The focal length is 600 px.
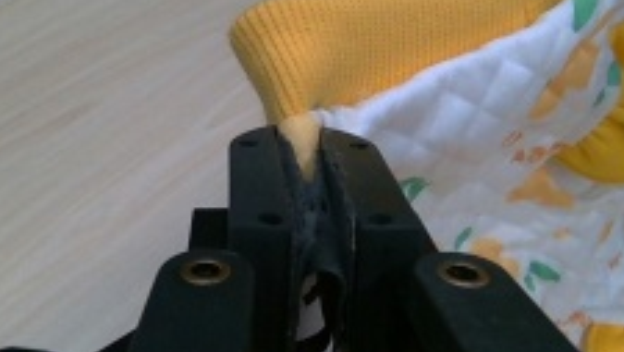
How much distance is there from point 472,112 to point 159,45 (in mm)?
252

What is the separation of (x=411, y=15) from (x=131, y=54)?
0.261 metres

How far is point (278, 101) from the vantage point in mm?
107

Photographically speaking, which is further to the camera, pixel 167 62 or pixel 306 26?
pixel 167 62

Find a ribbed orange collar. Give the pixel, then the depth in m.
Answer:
(434, 26), 0.114 m

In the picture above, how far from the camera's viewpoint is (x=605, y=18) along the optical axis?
0.511 ft

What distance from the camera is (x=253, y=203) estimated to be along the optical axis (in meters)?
0.083

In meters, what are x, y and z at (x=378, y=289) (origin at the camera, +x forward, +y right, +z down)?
(0.079, 0.008, 0.015)

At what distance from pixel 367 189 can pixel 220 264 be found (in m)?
0.026

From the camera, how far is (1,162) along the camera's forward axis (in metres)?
0.289

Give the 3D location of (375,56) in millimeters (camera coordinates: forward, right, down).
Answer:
(110, 11, -22)

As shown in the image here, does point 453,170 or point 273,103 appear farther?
point 453,170

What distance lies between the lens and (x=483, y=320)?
0.065m

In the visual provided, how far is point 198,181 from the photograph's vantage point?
293mm

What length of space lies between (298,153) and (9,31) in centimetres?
30.9

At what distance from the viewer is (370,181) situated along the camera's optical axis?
0.090m

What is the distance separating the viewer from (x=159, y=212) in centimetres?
28.1

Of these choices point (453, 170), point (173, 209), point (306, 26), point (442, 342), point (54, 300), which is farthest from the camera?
point (173, 209)
